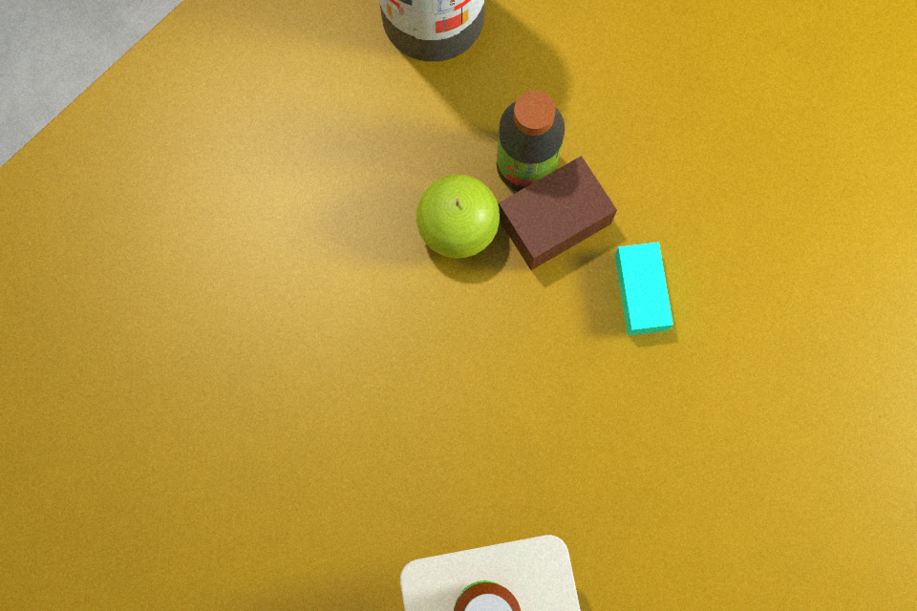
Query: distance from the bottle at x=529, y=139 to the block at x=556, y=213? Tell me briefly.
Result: Straight line: 2.9 inches.
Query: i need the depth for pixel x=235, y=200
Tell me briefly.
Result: 36.2 inches from the camera.
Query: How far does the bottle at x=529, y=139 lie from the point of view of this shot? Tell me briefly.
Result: I'd estimate 32.6 inches.
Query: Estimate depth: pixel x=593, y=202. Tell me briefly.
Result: Depth: 34.5 inches.
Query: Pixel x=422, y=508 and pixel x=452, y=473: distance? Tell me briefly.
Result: Around 1.4 inches, point to point.
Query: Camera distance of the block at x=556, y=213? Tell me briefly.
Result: Depth: 34.5 inches.
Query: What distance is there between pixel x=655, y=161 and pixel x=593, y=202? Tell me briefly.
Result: approx 3.3 inches
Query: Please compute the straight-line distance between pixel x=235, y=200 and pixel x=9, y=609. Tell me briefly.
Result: The distance is about 14.2 inches.
